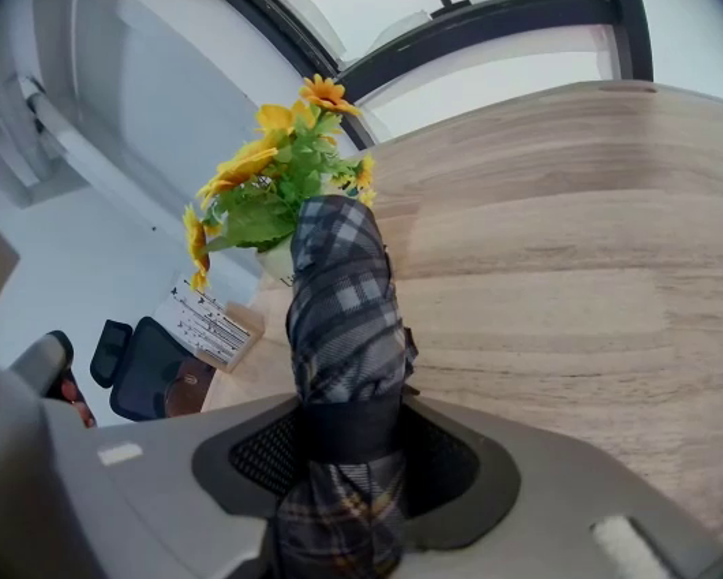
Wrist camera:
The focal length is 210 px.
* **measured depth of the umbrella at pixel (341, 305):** 9.1 cm.
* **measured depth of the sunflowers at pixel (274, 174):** 14.5 cm.
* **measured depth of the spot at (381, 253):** 10.4 cm.
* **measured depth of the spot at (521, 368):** 9.4 cm.
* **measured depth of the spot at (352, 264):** 9.7 cm.
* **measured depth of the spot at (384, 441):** 8.0 cm.
